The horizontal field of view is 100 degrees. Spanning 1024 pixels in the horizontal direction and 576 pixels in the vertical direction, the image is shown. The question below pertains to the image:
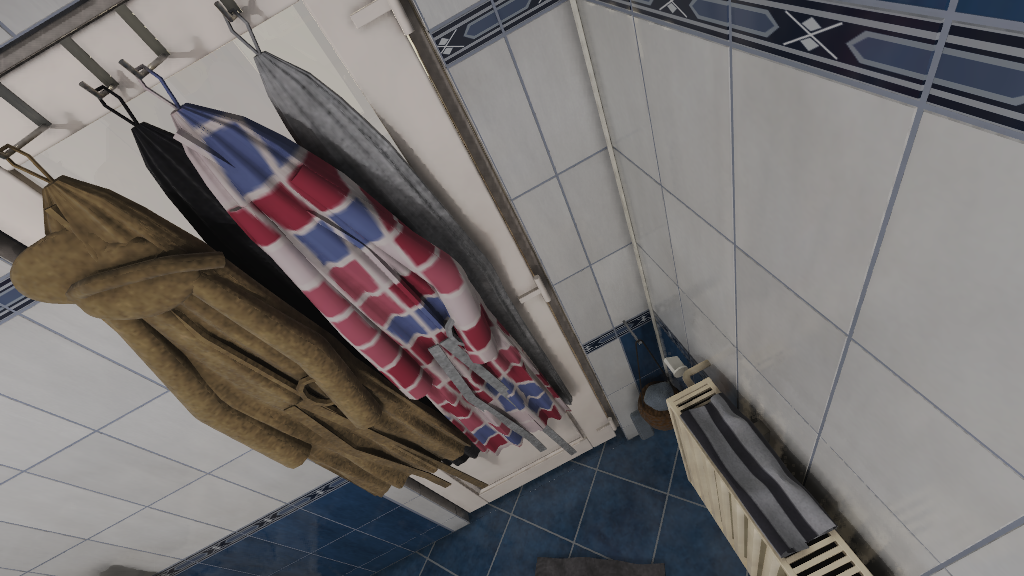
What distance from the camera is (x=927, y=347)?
410mm

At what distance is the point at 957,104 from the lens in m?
0.283

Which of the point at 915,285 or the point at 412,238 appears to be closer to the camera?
the point at 915,285

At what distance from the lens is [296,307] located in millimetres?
916

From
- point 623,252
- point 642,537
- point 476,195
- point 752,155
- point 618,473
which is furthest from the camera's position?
point 618,473

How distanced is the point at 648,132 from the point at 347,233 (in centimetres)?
54.5

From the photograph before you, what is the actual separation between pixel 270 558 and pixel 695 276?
1772 millimetres

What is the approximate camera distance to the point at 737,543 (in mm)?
1118

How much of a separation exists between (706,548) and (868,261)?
1540 mm

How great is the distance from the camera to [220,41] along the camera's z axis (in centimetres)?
65.1

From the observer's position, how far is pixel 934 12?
27.0 centimetres

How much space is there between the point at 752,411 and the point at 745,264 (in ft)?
1.567

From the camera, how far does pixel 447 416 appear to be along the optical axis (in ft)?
4.024

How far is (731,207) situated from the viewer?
0.609 m

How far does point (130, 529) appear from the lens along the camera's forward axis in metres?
1.246

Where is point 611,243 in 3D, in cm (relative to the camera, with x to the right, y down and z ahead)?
(25.9, -11.6, 112.8)

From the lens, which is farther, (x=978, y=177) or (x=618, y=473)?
(x=618, y=473)

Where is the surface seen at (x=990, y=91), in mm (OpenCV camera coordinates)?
(291, -119, 263)

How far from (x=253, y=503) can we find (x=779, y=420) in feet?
4.858

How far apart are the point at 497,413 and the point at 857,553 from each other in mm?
837

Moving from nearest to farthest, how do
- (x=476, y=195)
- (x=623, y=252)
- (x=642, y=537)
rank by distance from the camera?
(x=476, y=195) < (x=623, y=252) < (x=642, y=537)

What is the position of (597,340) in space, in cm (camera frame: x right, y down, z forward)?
(27.2, 16.7, 137.6)

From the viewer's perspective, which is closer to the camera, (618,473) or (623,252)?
(623,252)
